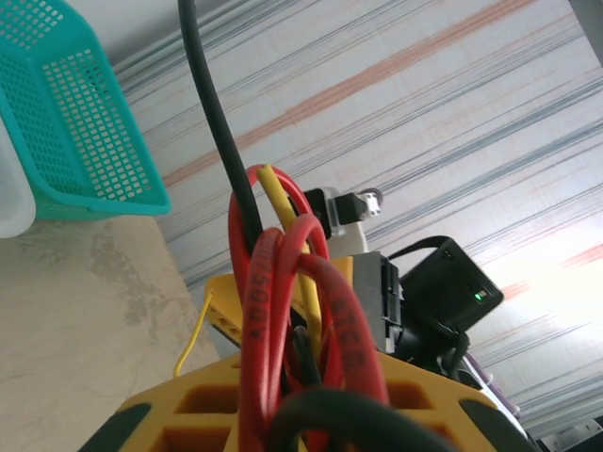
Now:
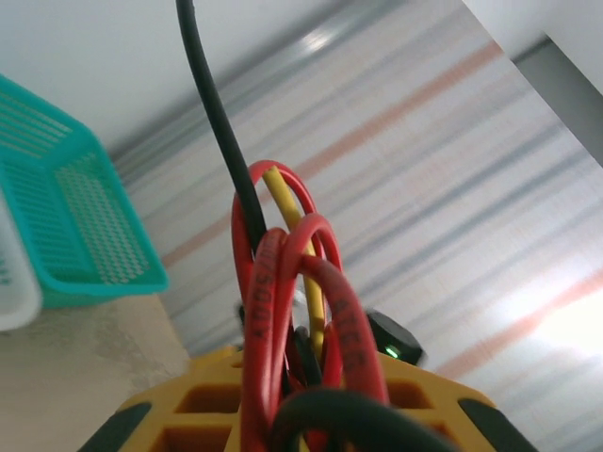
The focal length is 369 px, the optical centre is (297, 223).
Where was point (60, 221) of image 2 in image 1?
[52, 125]
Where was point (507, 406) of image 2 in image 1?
[490, 357]
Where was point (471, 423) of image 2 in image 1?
on the gripper
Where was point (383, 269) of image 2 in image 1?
[392, 215]
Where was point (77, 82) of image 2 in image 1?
out of view
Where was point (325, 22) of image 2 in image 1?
out of view
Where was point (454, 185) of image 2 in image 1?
[479, 135]
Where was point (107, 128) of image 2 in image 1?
[104, 24]
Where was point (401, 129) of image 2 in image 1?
[433, 66]
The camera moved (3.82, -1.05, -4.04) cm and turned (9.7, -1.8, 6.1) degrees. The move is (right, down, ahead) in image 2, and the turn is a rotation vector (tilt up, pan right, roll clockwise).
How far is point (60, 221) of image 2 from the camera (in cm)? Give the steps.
Match in image 1: (52, 125)
Lens distortion: small
Corrected for the turn = (52, 125) rotated by (-9.7, 1.8, -6.1) degrees = (69, 215)
Disparity in x = 69 - 60 = 9 px, too small to triangulate
Depth by eye ≈ 61.6 cm
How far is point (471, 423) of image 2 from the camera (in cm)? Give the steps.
Match in image 1: it moves with the camera, so can't triangulate
Depth by eye ≈ 5.6 cm
